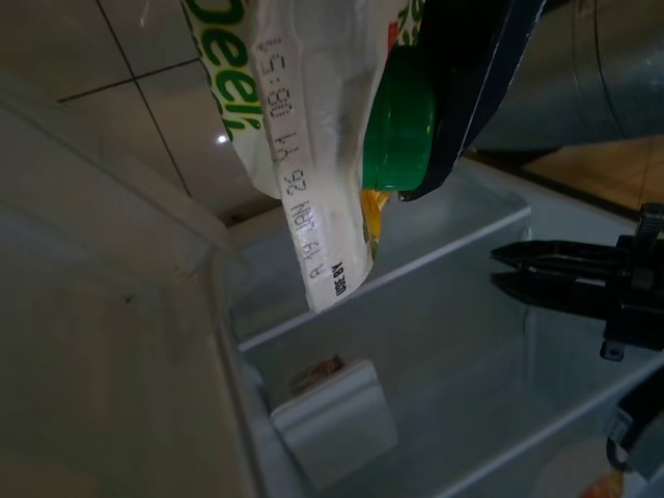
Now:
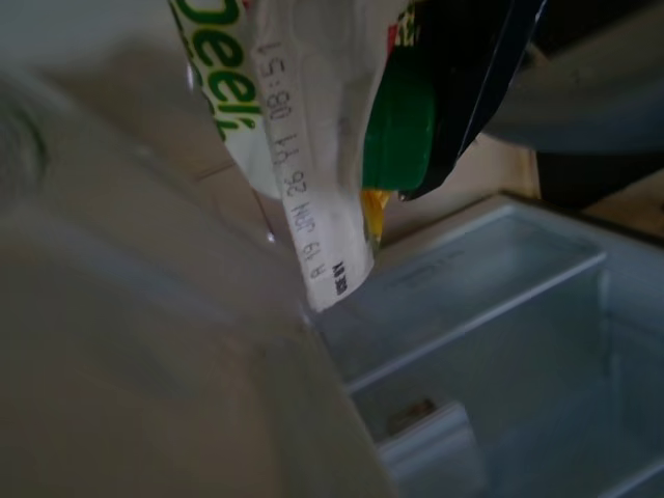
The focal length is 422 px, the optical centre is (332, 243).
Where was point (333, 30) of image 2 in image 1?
moved
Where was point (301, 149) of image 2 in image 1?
moved
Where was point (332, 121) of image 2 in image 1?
moved
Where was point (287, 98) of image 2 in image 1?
moved
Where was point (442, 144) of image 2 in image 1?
on the gripper
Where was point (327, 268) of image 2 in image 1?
moved
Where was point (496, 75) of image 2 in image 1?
on the gripper
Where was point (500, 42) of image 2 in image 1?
on the gripper
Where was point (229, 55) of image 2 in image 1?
on the gripper
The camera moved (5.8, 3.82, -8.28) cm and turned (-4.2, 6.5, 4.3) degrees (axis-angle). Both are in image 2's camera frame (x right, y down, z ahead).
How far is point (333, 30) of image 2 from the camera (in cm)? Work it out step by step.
Match in image 1: it moved, so can't triangulate
Estimated depth ≈ 6.3 cm
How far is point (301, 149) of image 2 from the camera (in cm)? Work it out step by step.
Match in image 1: it moved, so can't triangulate
Estimated depth ≈ 6.7 cm
